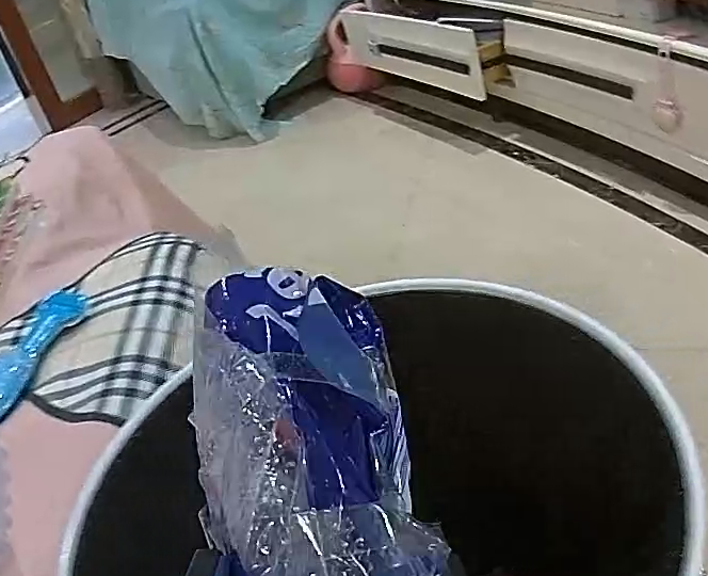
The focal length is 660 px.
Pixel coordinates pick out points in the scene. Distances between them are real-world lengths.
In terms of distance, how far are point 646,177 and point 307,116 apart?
0.99m

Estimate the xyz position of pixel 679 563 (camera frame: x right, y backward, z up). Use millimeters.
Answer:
(83, -140, -65)

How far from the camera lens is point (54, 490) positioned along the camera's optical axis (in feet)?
0.82

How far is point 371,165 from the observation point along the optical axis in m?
1.52

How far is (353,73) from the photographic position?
1801 millimetres

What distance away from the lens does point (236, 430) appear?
11.4 cm

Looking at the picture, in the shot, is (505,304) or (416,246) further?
(416,246)

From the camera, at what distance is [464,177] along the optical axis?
1.37m

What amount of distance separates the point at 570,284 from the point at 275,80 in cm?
108.0

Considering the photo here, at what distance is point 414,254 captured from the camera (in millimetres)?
1203

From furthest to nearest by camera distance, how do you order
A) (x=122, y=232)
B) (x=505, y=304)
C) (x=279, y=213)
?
(x=279, y=213) → (x=122, y=232) → (x=505, y=304)

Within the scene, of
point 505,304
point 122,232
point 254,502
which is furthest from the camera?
point 122,232

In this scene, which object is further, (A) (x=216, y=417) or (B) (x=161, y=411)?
(B) (x=161, y=411)

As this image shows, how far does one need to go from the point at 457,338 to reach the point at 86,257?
0.963 ft

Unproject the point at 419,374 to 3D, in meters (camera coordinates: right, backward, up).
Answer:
(0.027, -0.268, -0.035)

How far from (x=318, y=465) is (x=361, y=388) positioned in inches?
0.77

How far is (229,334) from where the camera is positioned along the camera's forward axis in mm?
126

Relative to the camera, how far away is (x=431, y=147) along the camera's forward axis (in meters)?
1.52

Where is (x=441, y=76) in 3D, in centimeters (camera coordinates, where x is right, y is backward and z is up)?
(20.2, -145.1, 49.1)

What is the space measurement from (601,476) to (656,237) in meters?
0.97

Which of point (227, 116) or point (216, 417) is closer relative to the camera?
point (216, 417)

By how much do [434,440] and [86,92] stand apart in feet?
9.02

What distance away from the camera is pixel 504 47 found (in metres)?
1.32
